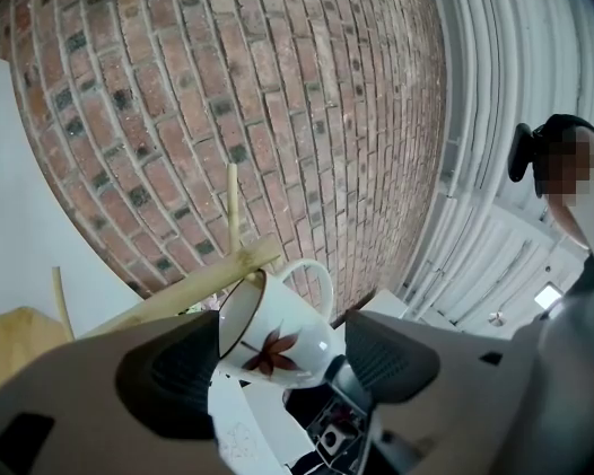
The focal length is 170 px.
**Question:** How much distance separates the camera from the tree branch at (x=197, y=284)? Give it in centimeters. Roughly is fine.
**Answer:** 11 cm

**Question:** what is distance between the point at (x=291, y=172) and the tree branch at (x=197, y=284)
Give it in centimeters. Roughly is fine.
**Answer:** 40 cm

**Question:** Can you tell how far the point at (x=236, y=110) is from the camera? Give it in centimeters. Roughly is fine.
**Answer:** 29 cm

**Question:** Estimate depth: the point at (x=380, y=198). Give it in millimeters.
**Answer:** 753 mm

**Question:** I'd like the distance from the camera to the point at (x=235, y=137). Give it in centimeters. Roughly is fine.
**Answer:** 32 cm

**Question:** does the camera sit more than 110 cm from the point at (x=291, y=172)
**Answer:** no

